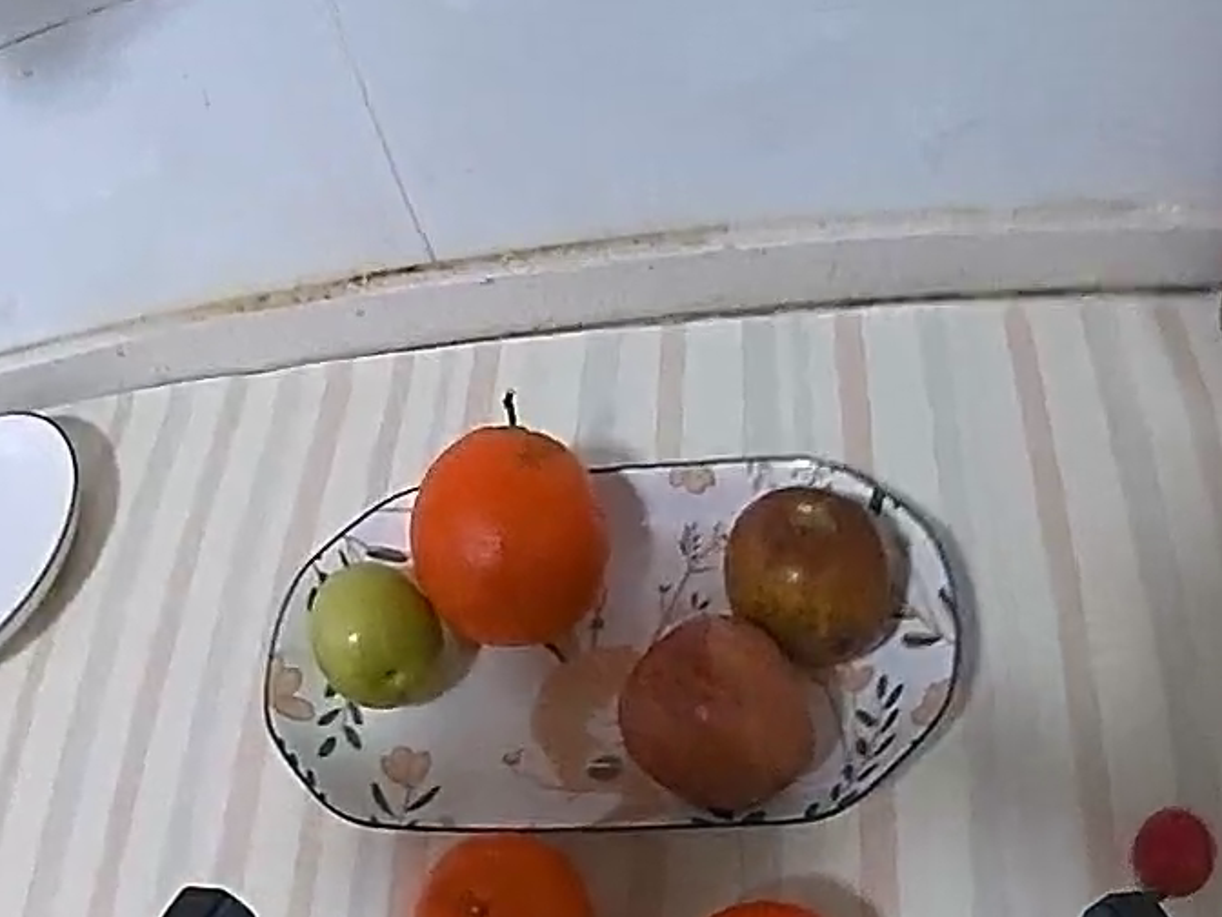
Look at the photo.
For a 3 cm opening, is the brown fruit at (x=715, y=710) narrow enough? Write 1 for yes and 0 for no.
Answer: 0
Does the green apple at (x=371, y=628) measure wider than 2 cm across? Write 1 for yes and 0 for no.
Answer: 1
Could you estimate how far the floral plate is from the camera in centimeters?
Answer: 43.7 cm
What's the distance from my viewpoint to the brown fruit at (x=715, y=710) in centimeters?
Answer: 36.2 cm
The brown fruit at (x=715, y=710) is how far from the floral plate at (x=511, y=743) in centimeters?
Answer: 10.9 cm
